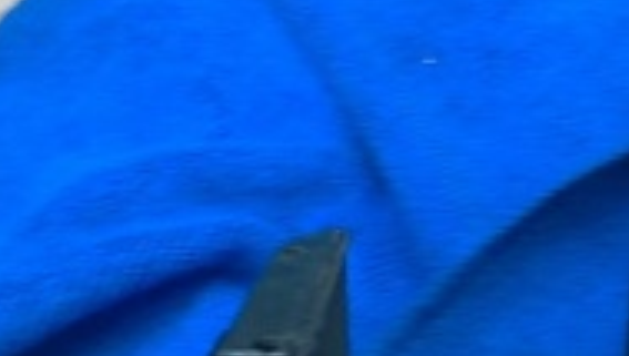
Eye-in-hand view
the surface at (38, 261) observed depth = 19 cm.
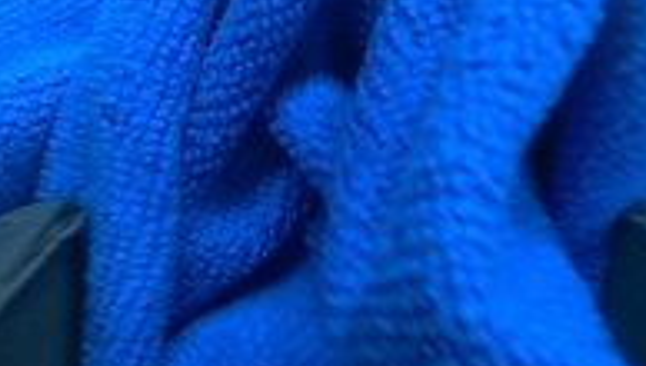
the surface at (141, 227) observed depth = 9 cm.
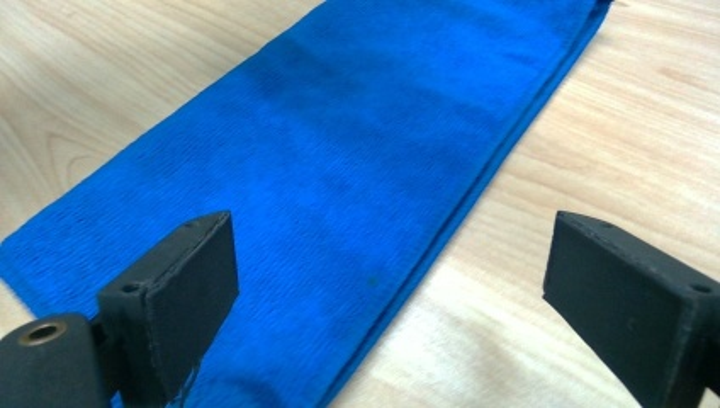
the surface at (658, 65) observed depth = 20 cm.
